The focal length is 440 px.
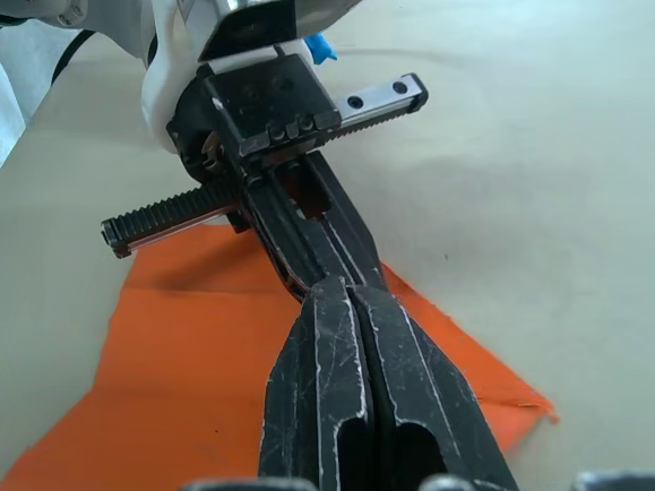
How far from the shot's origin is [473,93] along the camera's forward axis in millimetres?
234

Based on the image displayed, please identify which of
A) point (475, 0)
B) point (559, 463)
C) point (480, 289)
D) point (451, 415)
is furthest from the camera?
point (475, 0)

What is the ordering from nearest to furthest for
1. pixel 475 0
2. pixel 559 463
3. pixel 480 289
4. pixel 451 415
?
pixel 451 415 → pixel 559 463 → pixel 480 289 → pixel 475 0

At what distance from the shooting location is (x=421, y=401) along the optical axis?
0.203 ft

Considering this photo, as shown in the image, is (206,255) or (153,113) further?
(206,255)

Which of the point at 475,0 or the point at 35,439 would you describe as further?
the point at 475,0

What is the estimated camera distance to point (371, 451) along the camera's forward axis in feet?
0.200

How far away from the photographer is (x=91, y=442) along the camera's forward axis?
0.461 feet

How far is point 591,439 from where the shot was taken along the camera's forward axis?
129 millimetres

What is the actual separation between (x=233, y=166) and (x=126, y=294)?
0.241 feet

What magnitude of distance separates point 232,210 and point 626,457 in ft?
0.458

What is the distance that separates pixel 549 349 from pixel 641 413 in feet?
0.096

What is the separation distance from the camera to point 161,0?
0.393 feet

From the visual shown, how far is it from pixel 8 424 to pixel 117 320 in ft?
0.157

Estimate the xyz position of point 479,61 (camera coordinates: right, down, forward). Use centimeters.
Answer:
(8.6, -10.5, 25.3)

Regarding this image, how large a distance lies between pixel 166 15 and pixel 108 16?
8.2cm

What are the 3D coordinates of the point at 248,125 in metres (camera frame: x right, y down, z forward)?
(-0.022, -0.034, 0.125)

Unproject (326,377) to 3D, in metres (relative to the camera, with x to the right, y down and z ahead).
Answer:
(0.000, 0.019, 0.064)

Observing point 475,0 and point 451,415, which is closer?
point 451,415

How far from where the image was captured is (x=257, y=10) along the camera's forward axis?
0.100 metres

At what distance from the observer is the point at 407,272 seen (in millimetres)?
168

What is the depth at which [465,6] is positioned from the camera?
0.958 feet

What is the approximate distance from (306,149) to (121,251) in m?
0.064
